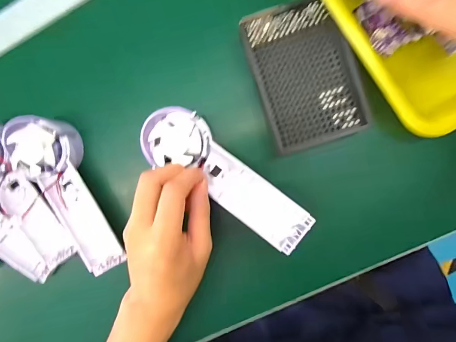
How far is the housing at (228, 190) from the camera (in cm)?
27.9
